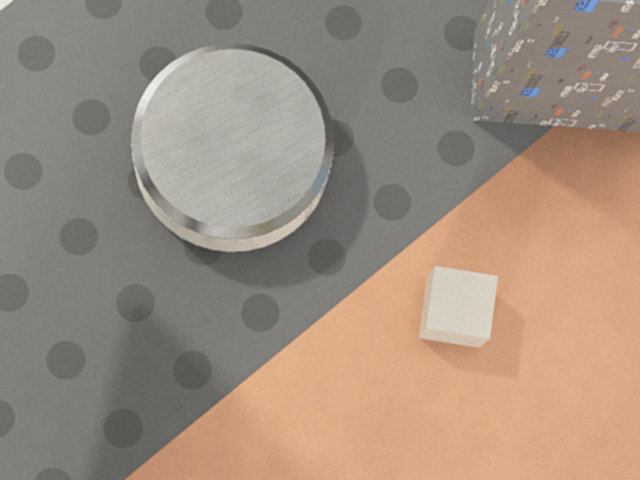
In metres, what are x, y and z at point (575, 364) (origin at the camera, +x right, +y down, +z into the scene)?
(0.110, 0.054, 0.695)

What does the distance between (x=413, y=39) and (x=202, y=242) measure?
0.14m

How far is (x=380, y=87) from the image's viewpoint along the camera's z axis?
28.18 inches

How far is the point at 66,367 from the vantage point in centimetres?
68.1

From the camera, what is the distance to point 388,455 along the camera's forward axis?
68.2 cm

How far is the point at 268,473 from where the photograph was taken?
26.66 inches

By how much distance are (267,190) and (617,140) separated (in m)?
0.16

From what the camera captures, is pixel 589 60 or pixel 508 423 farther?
pixel 508 423

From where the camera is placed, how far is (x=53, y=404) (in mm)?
678

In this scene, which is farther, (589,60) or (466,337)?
(466,337)

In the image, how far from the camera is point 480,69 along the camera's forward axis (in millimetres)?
695

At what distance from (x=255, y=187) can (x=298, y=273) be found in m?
0.05

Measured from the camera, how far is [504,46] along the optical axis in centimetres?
63.4

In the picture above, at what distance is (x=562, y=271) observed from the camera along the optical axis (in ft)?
2.31

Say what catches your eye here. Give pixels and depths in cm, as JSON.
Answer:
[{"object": "block", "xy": [458, 307], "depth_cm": 67.0}]

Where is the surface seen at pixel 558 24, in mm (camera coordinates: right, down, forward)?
(87, -79, 589)

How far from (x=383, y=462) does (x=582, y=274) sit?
120 millimetres
